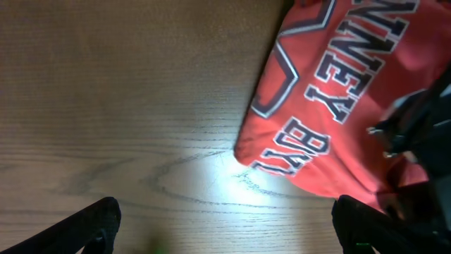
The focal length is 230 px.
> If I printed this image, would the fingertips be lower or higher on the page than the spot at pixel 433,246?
Higher.
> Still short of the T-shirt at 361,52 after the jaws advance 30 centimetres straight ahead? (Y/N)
N.
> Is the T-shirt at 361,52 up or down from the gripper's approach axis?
Up.
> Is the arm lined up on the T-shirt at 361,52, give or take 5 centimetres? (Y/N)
N.
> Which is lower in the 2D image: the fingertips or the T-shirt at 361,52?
The fingertips.
